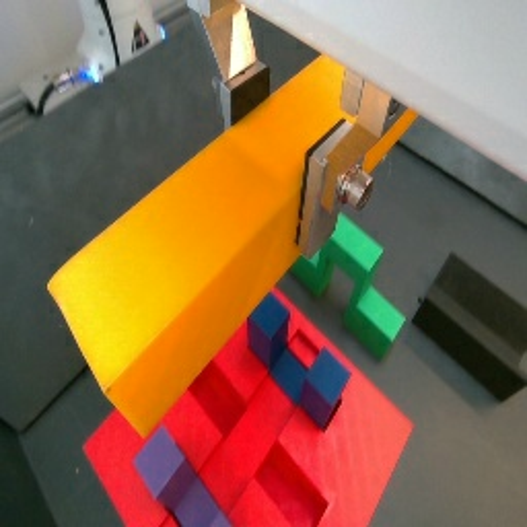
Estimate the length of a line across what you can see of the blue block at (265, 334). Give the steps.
Actual span ≈ 5.2 cm
Edges: (252, 348), (287, 313)
Span in the image = √((287 − 252)² + (348 − 313)²) = 49 px
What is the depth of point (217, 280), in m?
0.113
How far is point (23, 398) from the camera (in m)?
0.362
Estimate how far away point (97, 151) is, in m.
0.395
